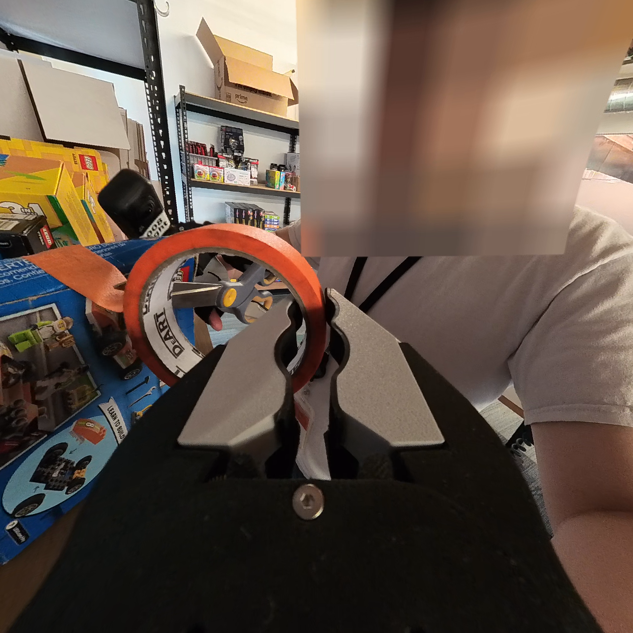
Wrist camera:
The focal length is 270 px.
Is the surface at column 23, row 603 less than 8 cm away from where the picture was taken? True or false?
false

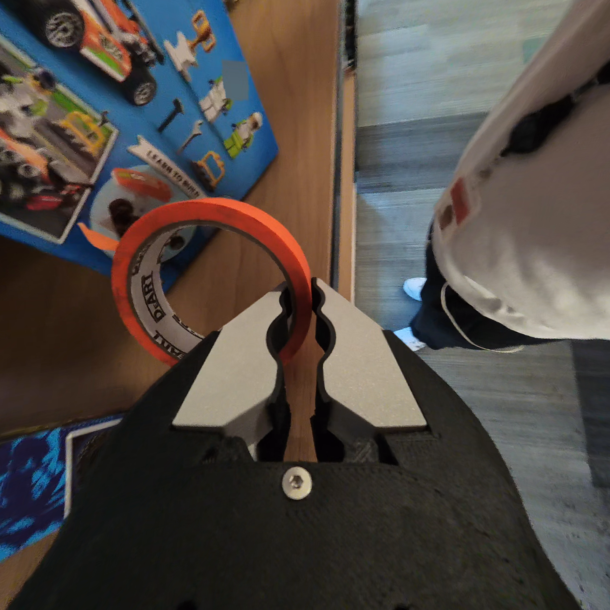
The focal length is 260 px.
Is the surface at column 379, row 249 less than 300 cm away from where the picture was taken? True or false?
true

